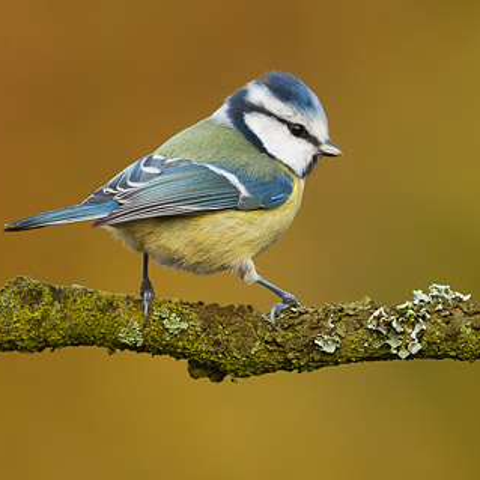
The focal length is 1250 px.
How long is the small bird physically in cm? Answer in JSON.
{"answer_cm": 10.6}

distance camera the small bird
[cm] Answer in JSON.
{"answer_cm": 39.1}

